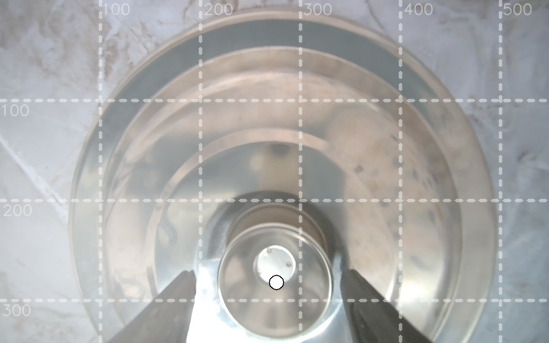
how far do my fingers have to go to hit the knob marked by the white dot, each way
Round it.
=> 0 cm right, 1 cm down, 1 cm forward
